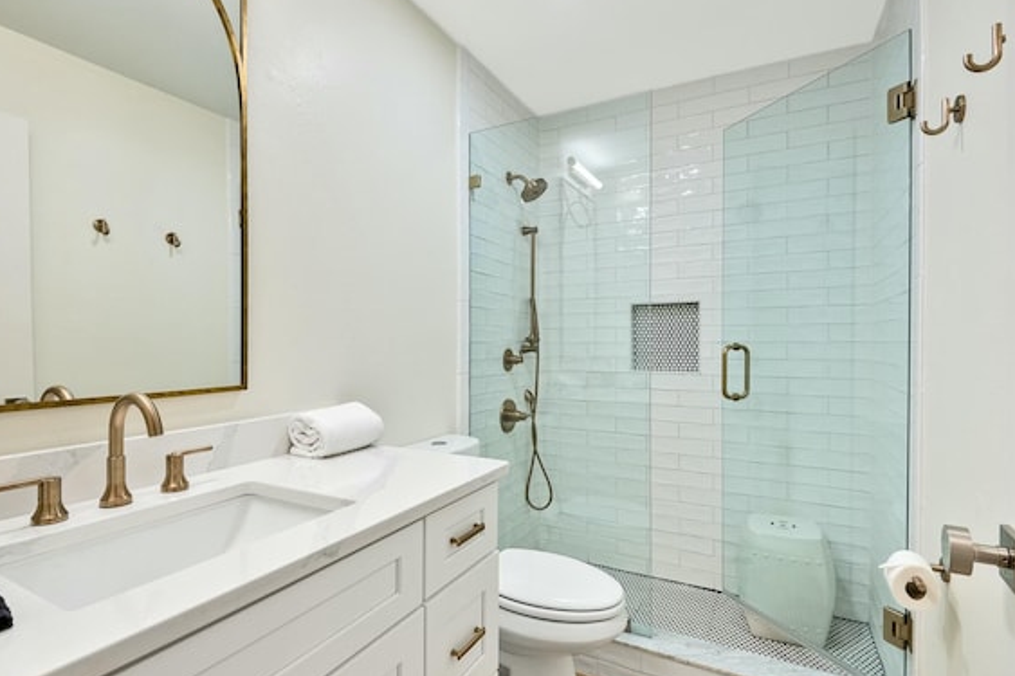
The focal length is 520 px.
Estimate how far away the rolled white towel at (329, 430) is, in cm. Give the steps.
Endpoints: (288, 440), (383, 420)
True span ≈ 26.9 cm
Span in the image = √((383 − 288)² + (440 − 420)²) = 97 px
Depth = focal length × true span / span in the image = 520 × 26.9 / 97 = 144.2 cm
